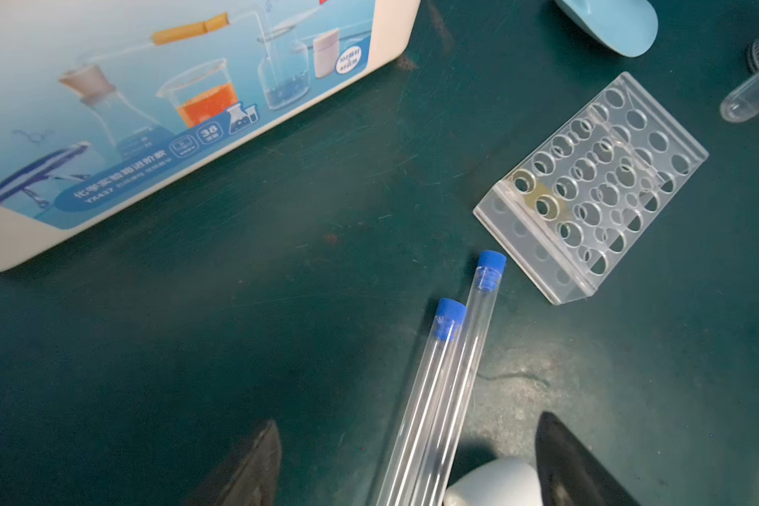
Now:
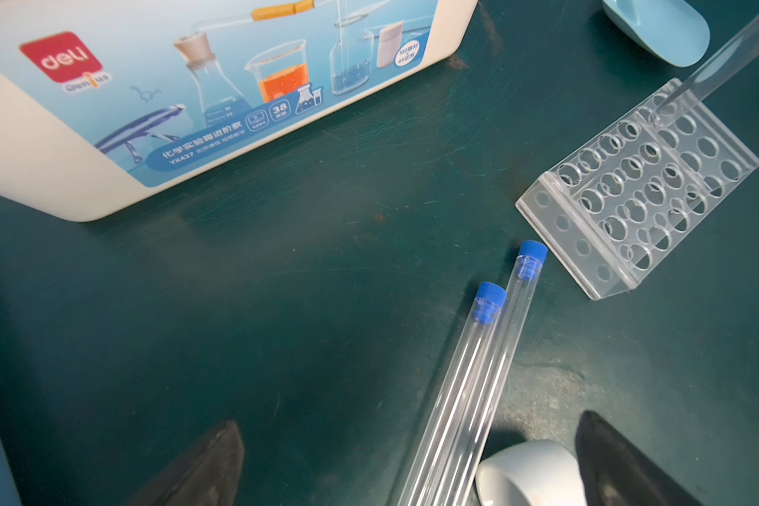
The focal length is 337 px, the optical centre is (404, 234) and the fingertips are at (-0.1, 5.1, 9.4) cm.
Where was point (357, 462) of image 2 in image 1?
[321, 501]
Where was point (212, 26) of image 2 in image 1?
[104, 56]
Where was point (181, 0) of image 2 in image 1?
[55, 31]
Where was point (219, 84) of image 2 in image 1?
[127, 115]
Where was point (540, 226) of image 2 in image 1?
[498, 234]
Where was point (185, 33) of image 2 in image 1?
[71, 66]
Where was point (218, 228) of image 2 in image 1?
[154, 265]
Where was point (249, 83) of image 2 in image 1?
[165, 110]
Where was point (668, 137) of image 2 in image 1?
[620, 134]
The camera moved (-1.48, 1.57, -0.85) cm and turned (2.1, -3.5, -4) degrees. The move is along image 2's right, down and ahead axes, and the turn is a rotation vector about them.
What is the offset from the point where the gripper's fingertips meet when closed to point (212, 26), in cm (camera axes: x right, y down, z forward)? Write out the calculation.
In image 1: (104, 56)
Lens distortion: small
Without the rotation = (104, 56) rotated by (-2.1, 3.5, 4) degrees = (156, 61)
Shift in x = 156 - 212 = -56 px
Pixels from centre = 156 - 404 = -248 px
Depth = (focal length * move right - pixels from centre * move ahead) / shift = (337 * (-1.48) - (-248) * (-0.85)) / (-56) = (-498.76 - 210.8) / (-56) = -709.56 / (-56) = 12.7 cm
Right of the camera ~ -7.2 cm
Down from the camera ~ -7.3 cm
From the fingertips = (right, down, depth) - fingertips = (-7.2, -7.3, 12.7) - (-0.1, 5.1, 9.4) = (-7.1, -12.4, 3.3) cm
Between the fingers? no
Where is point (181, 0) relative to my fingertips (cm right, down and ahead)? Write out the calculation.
In image 1: (55, 31)
Lens distortion: small
Without the rotation = (55, 31) rotated by (-2.1, 3.5, 4) degrees = (115, 37)
Shift in x = 115 - 181 = -66 px
Pixels from centre = 115 - 404 = -289 px
Depth = (focal length * move right - pixels from centre * move ahead) / shift = (337 * (-1.48) - (-289) * (-0.85)) / (-66) = (-498.76 - 245.65) / (-66) = -744.41 / (-66) = 11.3 cm
Right of the camera ~ -7.5 cm
Down from the camera ~ -7.4 cm
From the fingertips = (right, down, depth) - fingertips = (-7.5, -7.4, 11.3) - (-0.1, 5.1, 9.4) = (-7.4, -12.5, 1.9) cm
Between the fingers? no
